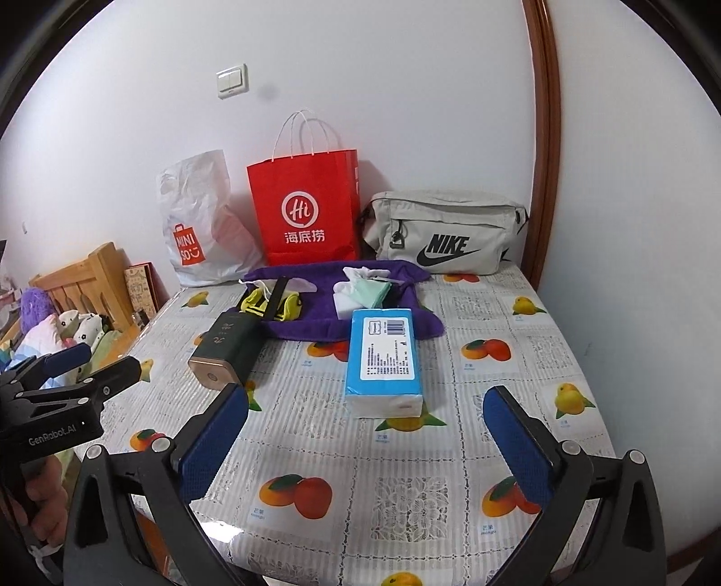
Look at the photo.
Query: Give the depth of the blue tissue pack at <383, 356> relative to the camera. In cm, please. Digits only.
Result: 34.3
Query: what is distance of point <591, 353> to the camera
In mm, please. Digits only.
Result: 464
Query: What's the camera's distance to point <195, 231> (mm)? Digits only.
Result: 517
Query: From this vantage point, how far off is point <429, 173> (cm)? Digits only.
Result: 62.9
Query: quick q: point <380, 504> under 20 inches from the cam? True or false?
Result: true
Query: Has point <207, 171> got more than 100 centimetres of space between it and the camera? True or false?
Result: false
